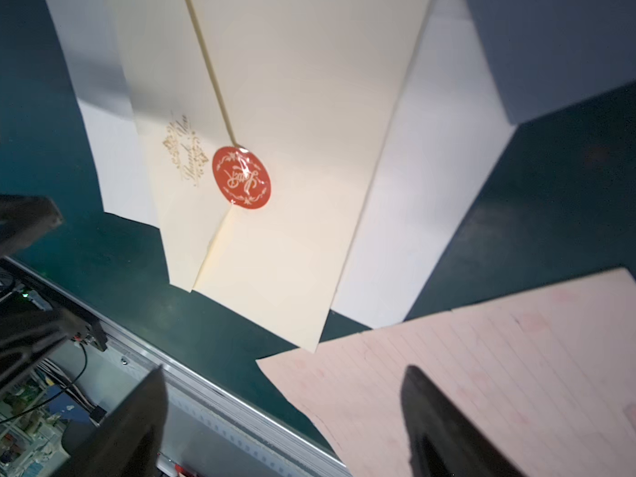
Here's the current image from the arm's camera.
What's the physical length of the paper located at (450, 131)?
[a] 19 centimeters
[b] 11 centimeters
[c] 32 centimeters
[d] 7 centimeters
-> b
So how far away from us is the grey-blue sheet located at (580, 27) in this picture?
[a] 10 centimeters
[b] 22 centimeters
[c] 7 centimeters
[d] 15 centimeters
-> c
